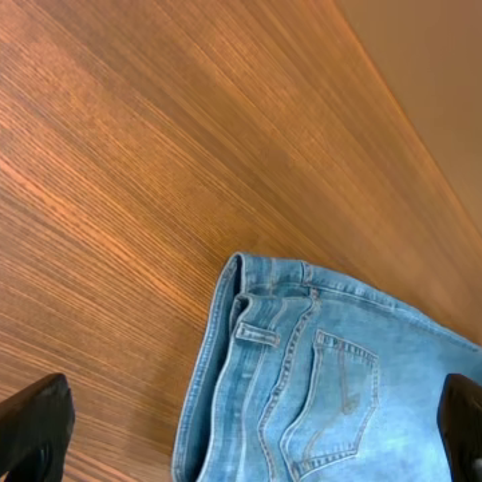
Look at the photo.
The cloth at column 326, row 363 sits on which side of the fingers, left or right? right
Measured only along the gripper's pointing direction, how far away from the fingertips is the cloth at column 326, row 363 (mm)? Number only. 269
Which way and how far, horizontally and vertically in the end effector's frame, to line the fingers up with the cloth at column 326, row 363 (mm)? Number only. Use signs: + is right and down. [67, 230]
